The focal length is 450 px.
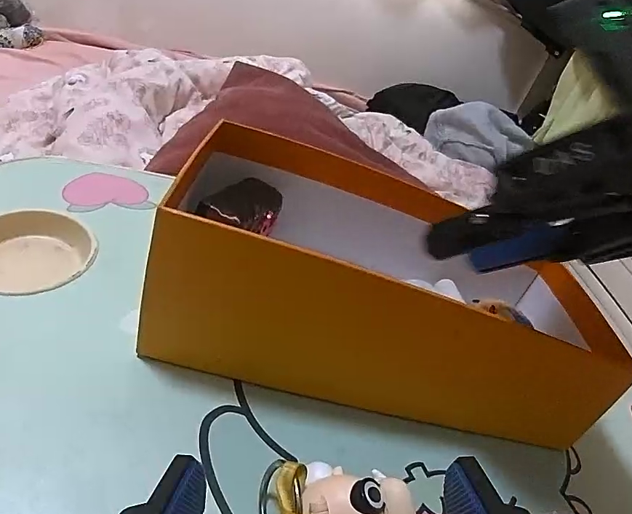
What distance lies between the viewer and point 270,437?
0.523 feet

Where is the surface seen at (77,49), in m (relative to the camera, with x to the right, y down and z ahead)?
(-0.679, -0.645, 1.077)

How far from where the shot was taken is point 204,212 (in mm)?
209

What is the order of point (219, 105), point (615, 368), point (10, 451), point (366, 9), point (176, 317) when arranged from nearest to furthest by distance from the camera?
point (10, 451)
point (176, 317)
point (615, 368)
point (219, 105)
point (366, 9)

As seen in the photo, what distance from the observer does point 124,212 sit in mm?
257

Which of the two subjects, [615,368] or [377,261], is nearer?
[615,368]

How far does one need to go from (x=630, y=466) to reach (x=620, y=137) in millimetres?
248

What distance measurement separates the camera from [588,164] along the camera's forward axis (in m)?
0.121

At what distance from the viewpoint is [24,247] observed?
211 millimetres

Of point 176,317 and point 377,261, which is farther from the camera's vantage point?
point 377,261

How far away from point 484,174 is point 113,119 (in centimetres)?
86.6

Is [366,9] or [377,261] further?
[366,9]

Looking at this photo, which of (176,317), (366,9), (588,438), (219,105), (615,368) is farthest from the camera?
(366,9)

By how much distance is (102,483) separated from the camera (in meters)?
0.118

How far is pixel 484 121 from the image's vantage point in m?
1.154

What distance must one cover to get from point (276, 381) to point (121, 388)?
6.2cm

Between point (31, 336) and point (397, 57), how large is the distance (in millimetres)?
1373

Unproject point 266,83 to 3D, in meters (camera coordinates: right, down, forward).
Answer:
(-0.055, -0.200, 0.483)

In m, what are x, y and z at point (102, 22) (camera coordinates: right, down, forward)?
(-0.652, -0.774, 1.155)

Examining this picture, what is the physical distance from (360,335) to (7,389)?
5.31 inches

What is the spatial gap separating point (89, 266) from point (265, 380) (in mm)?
109

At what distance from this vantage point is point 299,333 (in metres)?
0.160

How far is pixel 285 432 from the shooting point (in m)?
0.164
